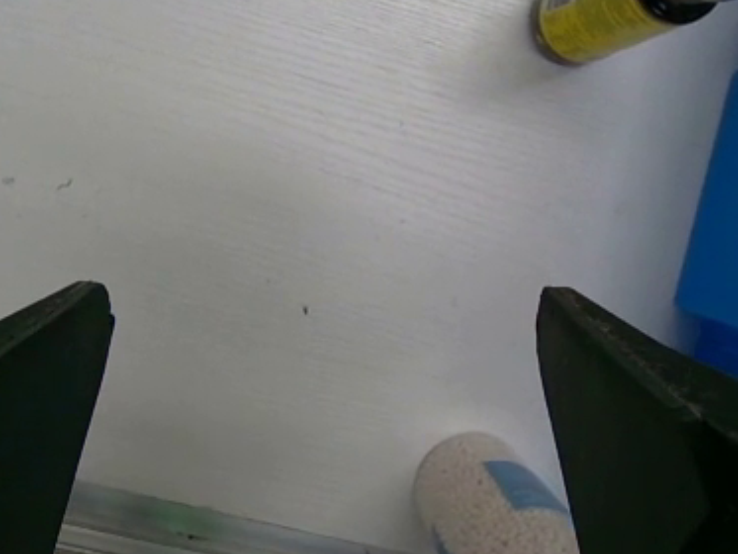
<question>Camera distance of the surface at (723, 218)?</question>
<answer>~38.2cm</answer>
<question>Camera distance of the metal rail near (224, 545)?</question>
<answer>~41.0cm</answer>
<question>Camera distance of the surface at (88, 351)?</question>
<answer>~13.9cm</answer>
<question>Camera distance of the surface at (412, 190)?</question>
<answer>~38.5cm</answer>
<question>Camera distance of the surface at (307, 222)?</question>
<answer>~38.0cm</answer>
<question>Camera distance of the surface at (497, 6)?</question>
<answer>~37.8cm</answer>
